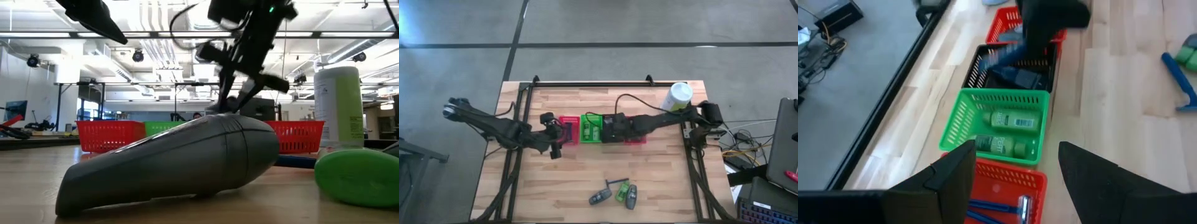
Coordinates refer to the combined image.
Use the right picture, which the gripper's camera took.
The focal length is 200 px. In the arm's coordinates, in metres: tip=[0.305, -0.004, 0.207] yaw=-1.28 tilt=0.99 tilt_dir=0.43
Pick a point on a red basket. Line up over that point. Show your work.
Red basket: at (1007, 190)
Where the gripper would land: (1036, 206)
Gap right in the picture ≈ -0.044 m
Gap up in the picture ≈ 0.034 m
Picture right, in the arm's axes = (cos(yaw), sin(yaw)) = (cos(-1.28), sin(-1.28)) = (0.287, -0.958)
Picture up, in the arm's axes = (-sin(yaw), cos(yaw)) = (0.958, 0.287)
Move = gap right * picture right + gap up * picture up = -0.044 * (0.287, -0.958) + 0.034 * (0.958, 0.287) = (0.020, 0.052) m
Target = tip + move = (0.305, -0.004) + (0.020, 0.052) = (0.325, 0.048) m
Distance to move = sqrt(0.020^2 + 0.052^2) = 0.056 m
Lined up before moving (within 0.02 m)? 0.056 >= 0.02, so no
